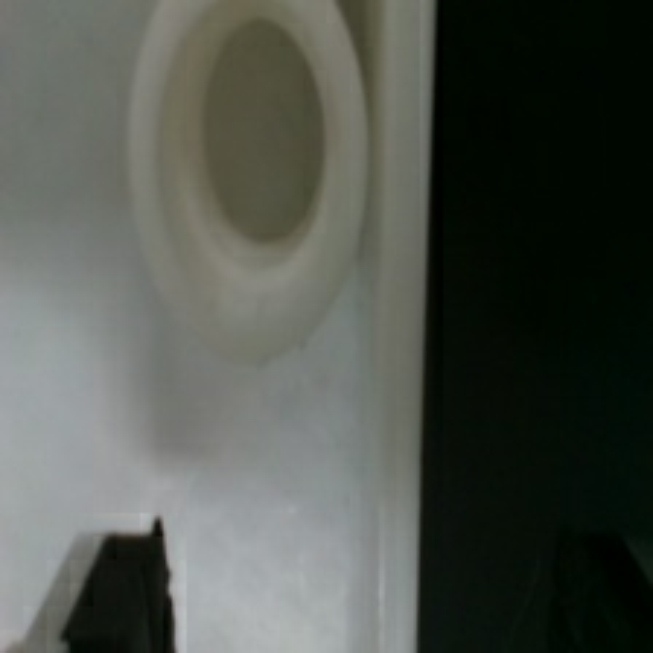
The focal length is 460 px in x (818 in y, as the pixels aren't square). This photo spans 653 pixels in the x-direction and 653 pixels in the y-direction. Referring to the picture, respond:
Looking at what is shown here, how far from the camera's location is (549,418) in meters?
0.09

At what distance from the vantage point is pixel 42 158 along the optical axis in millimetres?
89

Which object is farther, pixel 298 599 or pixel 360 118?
pixel 298 599

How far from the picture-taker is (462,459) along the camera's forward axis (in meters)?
0.11

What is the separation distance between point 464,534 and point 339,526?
0.03m

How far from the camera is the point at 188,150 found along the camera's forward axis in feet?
0.28

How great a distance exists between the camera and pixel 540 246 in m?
0.09

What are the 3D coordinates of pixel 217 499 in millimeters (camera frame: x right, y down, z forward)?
(-26, 22, 103)

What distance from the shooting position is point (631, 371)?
0.11 metres

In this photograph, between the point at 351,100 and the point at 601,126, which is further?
the point at 601,126

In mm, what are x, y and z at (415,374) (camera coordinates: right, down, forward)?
(19, 7, 101)

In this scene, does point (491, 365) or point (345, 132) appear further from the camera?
point (491, 365)

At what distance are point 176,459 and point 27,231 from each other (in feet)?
0.13

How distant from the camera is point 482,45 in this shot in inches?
3.67

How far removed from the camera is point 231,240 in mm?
89

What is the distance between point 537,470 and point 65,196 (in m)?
0.10

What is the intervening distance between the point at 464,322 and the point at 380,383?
0.02m

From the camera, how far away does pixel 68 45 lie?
0.09 metres

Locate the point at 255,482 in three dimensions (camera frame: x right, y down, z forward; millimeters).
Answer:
(-17, 20, 103)

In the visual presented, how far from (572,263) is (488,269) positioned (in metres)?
0.01

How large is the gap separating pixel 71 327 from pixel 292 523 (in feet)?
0.17
